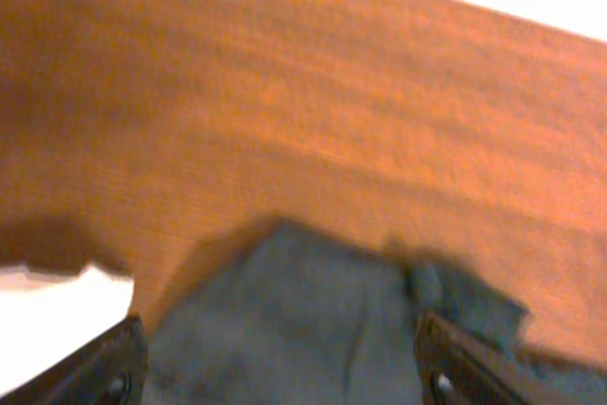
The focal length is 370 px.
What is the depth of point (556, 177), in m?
0.25
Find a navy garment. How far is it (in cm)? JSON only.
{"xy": [290, 333], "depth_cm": 22.0}
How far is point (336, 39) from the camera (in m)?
0.26
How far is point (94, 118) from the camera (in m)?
0.23
